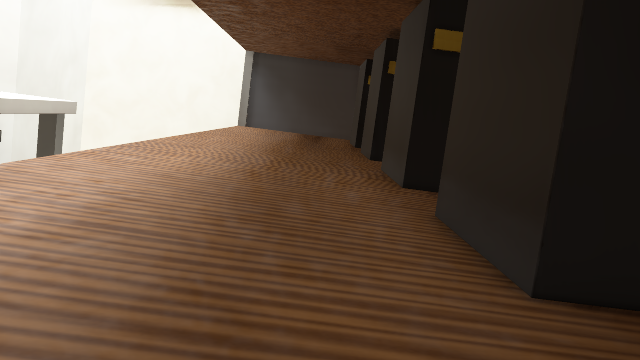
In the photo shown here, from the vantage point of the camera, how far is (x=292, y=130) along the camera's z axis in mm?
3486

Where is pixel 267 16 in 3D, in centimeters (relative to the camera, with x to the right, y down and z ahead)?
(-19.0, -59.2, 202.6)

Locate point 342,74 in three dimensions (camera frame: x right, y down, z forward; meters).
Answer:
(0.139, -0.650, 3.448)

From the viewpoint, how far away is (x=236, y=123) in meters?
5.495

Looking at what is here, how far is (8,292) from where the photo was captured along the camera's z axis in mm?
353

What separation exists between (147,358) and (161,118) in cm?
544.0

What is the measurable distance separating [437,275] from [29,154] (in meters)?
3.228

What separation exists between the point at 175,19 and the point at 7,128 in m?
2.702

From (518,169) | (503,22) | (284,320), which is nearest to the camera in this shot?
(284,320)

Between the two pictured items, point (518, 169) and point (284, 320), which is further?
point (518, 169)

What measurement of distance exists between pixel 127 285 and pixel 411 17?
117.0cm

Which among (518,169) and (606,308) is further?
(518,169)

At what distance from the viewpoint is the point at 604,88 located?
0.471 metres

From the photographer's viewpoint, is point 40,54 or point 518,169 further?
point 40,54

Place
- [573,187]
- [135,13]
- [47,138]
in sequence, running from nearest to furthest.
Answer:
[573,187], [47,138], [135,13]

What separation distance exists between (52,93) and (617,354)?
141.08 inches

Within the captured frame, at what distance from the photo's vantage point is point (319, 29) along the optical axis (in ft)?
7.138

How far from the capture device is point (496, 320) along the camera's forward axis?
1.382 ft

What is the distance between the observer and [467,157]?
29.33 inches

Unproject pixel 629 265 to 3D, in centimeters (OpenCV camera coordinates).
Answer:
(27.1, 7.5, 48.9)

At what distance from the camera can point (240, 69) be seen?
17.827 ft

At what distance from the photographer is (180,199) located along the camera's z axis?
0.746 metres

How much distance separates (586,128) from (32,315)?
1.437 ft
